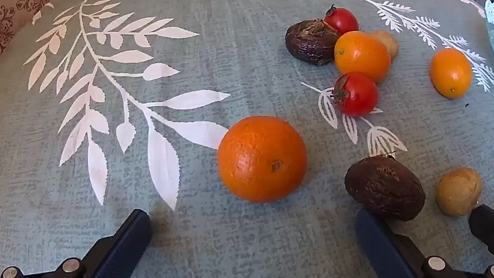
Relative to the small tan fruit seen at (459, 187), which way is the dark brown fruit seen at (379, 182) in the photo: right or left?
left
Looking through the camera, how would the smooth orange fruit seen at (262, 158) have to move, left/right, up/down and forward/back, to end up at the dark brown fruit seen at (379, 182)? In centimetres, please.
right 4.8, down 1.0, back 0.5
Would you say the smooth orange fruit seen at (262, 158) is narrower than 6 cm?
yep
